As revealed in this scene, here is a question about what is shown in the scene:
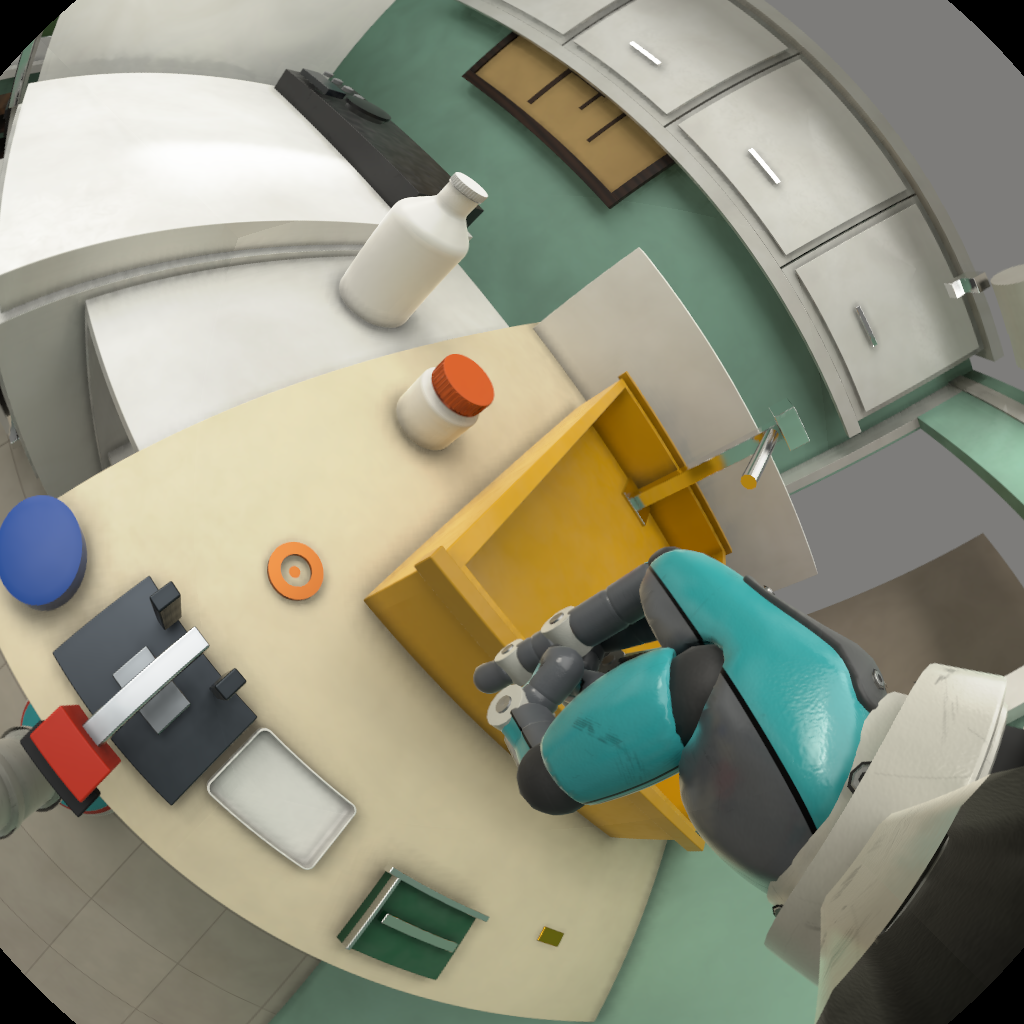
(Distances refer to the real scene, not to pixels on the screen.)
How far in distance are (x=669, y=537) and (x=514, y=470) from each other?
0.756 meters

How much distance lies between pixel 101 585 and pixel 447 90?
2.716 m

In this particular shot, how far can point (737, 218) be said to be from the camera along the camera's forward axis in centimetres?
116.3

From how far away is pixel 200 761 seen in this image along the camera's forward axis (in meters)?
0.249

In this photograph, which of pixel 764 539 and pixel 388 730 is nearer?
pixel 388 730

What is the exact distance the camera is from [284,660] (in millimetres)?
376

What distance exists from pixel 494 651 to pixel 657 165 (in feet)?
6.481

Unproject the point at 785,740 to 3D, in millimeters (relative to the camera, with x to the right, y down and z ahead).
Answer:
(31, 26, 33)

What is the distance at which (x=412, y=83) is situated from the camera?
139.8 cm

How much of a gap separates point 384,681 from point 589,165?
6.838 feet

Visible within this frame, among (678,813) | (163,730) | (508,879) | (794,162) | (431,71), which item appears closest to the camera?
(163,730)

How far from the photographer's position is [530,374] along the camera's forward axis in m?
1.053

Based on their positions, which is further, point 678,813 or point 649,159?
point 649,159

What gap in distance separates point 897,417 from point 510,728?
2271mm

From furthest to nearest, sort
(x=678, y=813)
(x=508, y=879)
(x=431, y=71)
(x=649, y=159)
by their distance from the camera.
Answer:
1. (x=431, y=71)
2. (x=649, y=159)
3. (x=678, y=813)
4. (x=508, y=879)

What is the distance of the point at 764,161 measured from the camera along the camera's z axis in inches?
37.60

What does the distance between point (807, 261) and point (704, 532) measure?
1.242 m

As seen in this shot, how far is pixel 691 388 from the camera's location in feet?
3.563

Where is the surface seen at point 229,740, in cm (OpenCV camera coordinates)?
(-27.3, 22.0, 28.0)

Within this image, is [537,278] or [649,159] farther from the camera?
[537,278]

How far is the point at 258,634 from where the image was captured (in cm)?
36.6

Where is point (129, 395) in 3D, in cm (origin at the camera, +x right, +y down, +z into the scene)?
(-50.8, -15.5, 35.1)

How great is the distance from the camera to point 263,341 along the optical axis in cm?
54.2
